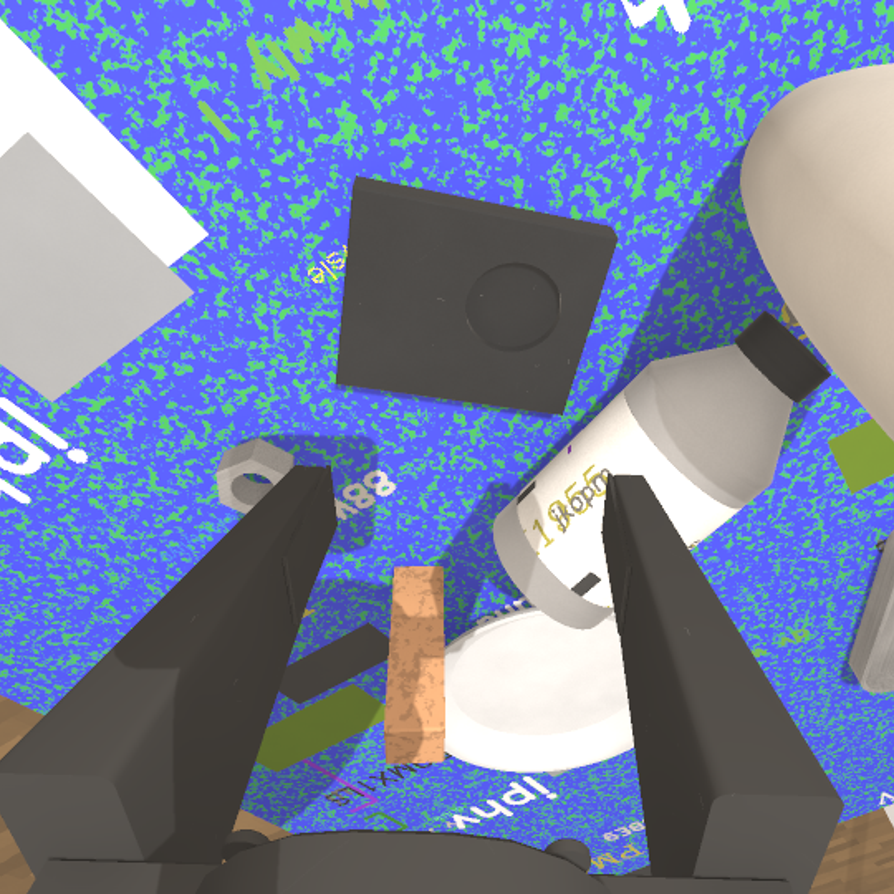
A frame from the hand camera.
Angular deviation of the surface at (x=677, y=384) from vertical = 12 deg
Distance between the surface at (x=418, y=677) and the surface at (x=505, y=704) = 13 centimeters
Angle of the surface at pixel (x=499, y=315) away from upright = 90 deg
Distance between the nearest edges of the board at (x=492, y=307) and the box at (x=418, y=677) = 10 centimeters
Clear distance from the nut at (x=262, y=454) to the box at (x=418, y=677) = 6 centimeters
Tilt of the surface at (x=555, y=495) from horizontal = 75 deg
